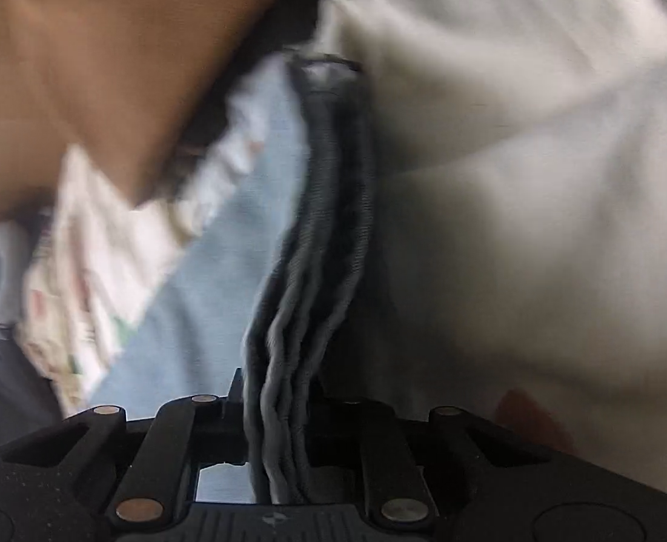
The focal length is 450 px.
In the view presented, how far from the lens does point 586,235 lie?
0.329ft

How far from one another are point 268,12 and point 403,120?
8.7 cm

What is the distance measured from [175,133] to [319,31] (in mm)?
97

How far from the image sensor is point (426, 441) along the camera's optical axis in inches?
3.40

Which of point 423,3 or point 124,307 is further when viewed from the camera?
point 124,307

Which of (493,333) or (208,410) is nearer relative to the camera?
(208,410)

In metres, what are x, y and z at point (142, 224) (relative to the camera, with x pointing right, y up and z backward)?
(-0.164, 0.041, -0.367)

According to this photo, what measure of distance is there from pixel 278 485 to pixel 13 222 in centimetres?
117.1

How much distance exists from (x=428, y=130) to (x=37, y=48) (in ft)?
0.93

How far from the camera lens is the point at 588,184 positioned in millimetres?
97

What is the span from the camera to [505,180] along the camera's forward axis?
0.390 feet

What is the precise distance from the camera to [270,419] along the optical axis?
8.8 cm

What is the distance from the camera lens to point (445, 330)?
0.14 metres

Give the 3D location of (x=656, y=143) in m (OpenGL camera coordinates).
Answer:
(0.074, 0.028, -0.080)

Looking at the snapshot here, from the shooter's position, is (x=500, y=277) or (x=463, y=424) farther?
(x=500, y=277)

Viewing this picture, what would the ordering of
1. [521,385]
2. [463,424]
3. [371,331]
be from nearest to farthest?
[463,424] → [521,385] → [371,331]

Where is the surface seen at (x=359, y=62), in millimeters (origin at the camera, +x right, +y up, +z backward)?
(11, 78, -159)

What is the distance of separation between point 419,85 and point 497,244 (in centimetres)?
6.0

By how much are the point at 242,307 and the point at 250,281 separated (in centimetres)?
1.8

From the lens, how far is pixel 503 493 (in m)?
0.06

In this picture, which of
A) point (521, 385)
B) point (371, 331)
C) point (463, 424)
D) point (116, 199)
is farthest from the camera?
point (116, 199)

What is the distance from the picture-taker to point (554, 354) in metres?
0.11

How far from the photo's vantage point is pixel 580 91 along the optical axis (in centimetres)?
10.4
